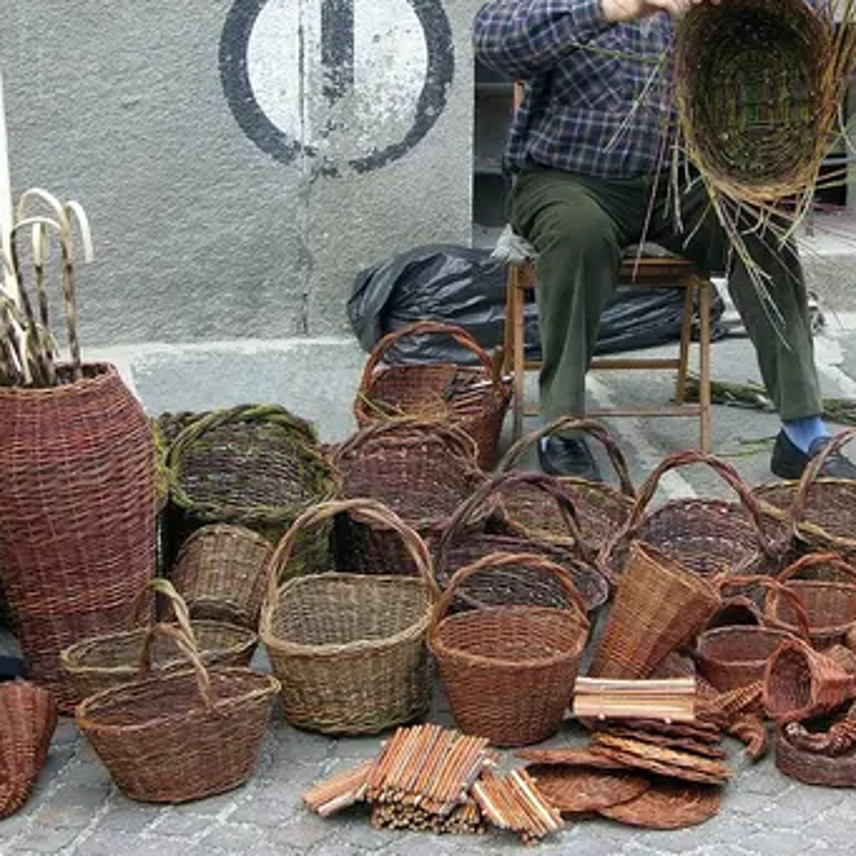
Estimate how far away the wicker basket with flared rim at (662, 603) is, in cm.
404.7
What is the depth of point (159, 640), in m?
3.965
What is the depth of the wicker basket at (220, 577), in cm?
428.5
